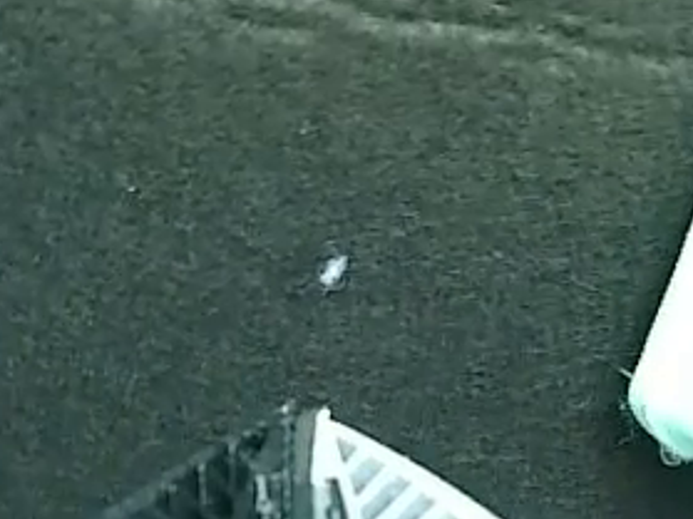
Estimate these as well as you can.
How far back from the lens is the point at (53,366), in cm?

23.3 centimetres

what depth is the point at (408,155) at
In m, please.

0.219 metres

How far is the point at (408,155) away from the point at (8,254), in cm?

8.2 centimetres

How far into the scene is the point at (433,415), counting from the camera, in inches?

9.1 inches

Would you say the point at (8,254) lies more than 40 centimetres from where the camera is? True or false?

false

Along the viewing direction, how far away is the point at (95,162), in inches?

8.8 inches

